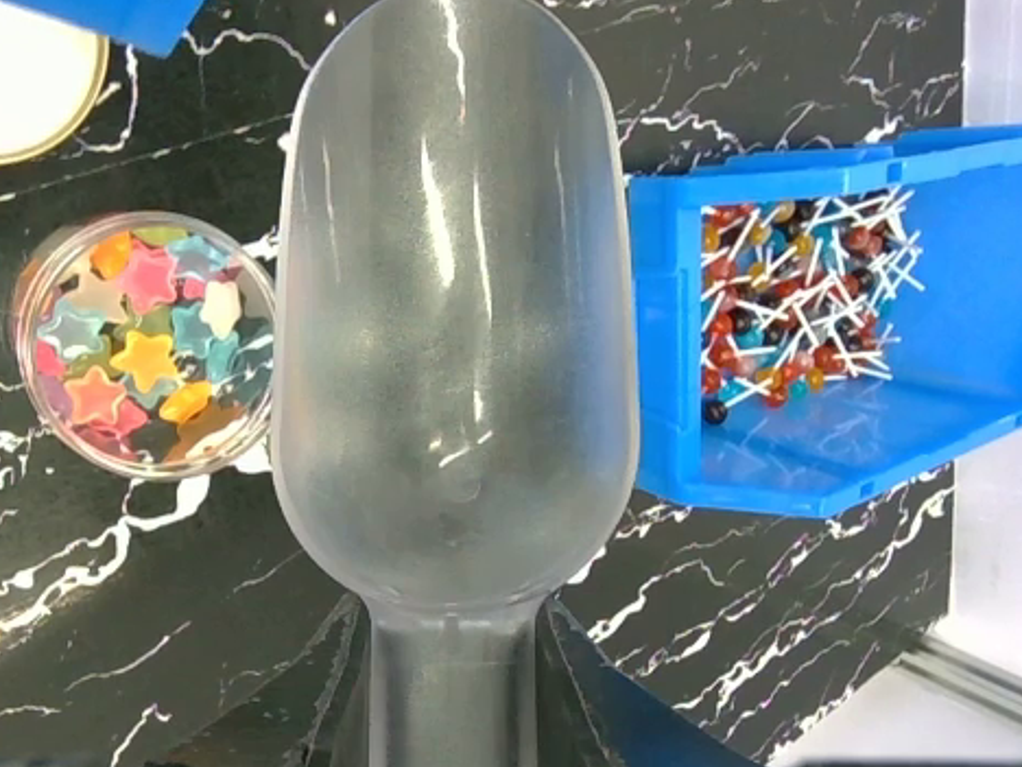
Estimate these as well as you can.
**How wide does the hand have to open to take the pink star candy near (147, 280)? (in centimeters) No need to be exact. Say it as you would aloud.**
Two centimetres

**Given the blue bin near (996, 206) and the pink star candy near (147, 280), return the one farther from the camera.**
The blue bin

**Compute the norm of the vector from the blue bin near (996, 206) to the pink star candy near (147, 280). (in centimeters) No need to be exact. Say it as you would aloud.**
Forty-four centimetres

